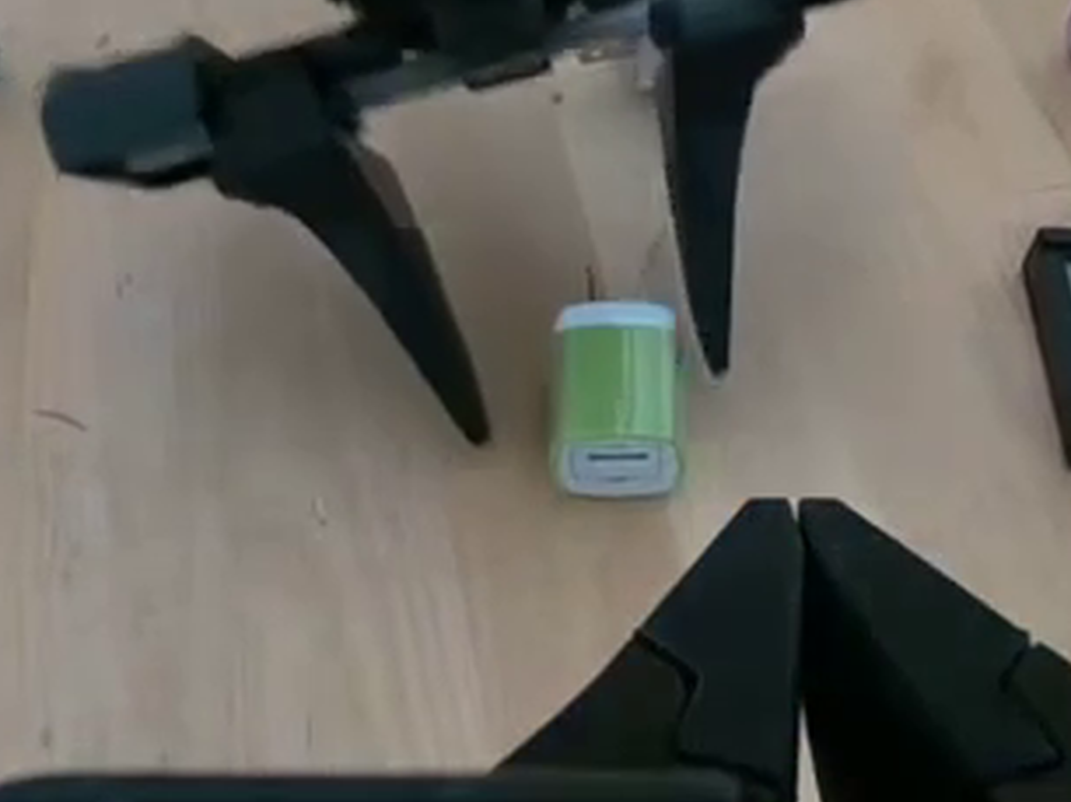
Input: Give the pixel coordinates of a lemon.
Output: This image doesn't seem to have a lemon in it.
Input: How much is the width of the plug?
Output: about 0.027 m
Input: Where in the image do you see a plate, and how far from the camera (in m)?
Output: This photo doesn't show any plate.
